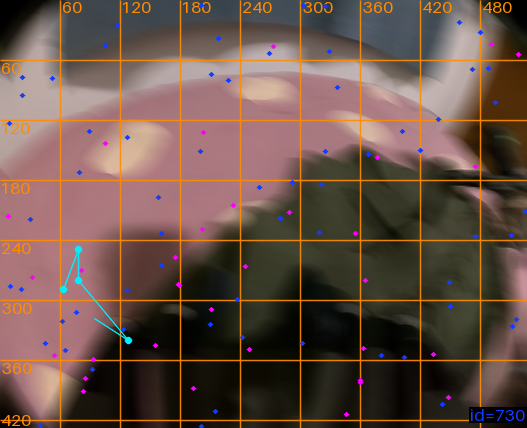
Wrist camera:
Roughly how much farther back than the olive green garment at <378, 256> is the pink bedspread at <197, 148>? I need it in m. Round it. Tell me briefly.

That's about 0.07 metres.

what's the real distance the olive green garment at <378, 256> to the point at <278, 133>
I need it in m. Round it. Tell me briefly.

About 0.20 metres apart.

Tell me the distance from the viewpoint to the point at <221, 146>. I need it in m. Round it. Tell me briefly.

It's roughly 0.22 metres from the lens.

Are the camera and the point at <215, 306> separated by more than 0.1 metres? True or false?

false

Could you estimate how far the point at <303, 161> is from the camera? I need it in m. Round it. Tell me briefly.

Roughly 0.23 metres from the viewpoint.

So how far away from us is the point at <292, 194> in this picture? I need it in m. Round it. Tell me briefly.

Close to 0.18 metres.

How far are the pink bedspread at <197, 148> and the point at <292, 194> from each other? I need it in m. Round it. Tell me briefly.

It's about 0.12 metres.

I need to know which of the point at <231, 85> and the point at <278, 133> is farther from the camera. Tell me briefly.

It would be the point at <231, 85>.

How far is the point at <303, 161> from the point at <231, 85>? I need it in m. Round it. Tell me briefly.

Looks like 0.23 metres.

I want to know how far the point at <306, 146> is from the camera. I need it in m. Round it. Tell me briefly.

Depth: 0.25 metres.

